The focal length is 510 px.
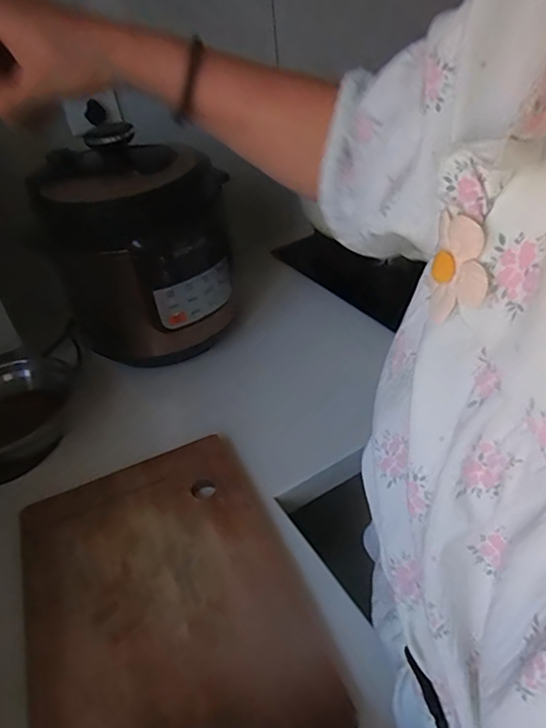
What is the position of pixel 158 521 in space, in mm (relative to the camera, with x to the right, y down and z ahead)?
(-128, 175, 573)

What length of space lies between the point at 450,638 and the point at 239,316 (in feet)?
2.166

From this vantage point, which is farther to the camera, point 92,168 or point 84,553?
point 92,168

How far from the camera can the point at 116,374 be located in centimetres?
75.2

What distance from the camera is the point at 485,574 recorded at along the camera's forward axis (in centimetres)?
25.4

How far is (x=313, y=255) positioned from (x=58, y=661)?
91.8 cm

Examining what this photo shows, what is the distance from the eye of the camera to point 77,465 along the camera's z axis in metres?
0.691

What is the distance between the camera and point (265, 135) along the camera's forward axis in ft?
1.292

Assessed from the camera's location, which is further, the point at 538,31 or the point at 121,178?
the point at 121,178

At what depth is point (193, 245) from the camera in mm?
701

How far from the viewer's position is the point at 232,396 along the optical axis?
80.4 centimetres

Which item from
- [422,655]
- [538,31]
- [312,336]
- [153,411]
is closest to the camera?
[538,31]

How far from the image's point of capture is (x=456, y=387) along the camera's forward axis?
244mm

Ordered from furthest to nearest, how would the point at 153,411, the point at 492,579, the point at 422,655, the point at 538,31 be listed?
1. the point at 153,411
2. the point at 422,655
3. the point at 492,579
4. the point at 538,31

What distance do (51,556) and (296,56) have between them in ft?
3.225

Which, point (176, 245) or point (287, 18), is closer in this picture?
point (176, 245)

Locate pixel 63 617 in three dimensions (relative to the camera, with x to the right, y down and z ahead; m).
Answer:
(-0.200, 0.242, 0.492)

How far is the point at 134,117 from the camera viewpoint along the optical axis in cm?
70.6

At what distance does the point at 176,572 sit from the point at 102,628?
8.3 cm

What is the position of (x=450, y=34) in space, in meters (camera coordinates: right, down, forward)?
(0.090, -0.167, 0.258)

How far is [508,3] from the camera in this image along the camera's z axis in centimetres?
20.3

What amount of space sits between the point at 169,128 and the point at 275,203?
0.390 m

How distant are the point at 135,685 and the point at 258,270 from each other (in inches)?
32.07
